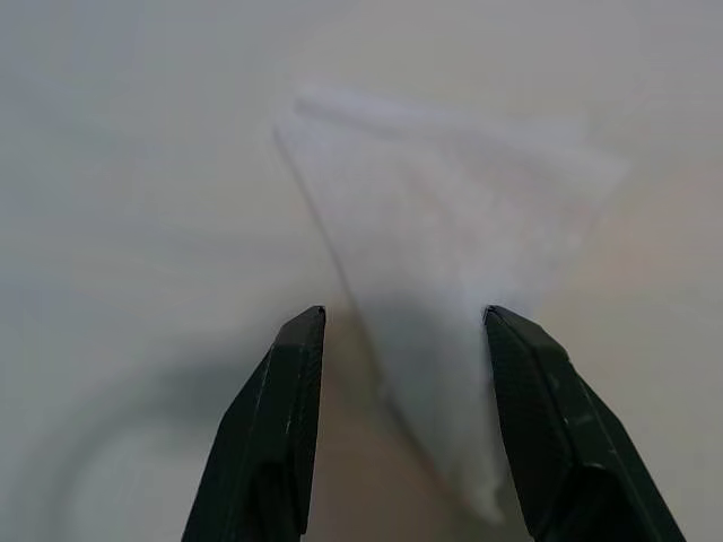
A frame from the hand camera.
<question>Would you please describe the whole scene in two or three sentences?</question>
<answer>A thin, white, tissue-like sheet lies on a pale, smooth surface, tapering to a narrow end near the bottom of the view. Two dark gripper jaws reach in from the lower edge, open on either side of the sheet's lower part. The background is blurry, with a soft, curved dark shadow or reflection at the lower left.</answer>
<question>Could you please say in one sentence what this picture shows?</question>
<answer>The picture shows the open, dark jaws of a gripper over a thin white piece of tissue or cloth on a pale surface.</answer>
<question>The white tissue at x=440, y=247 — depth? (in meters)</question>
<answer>0.107</answer>
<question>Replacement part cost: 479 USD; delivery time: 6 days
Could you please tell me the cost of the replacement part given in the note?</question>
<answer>The replacement part costs 479 USD.</answer>
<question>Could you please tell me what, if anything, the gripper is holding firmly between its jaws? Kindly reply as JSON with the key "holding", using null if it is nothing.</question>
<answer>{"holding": null}</answer>
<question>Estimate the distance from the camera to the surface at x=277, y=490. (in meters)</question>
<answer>0.063</answer>
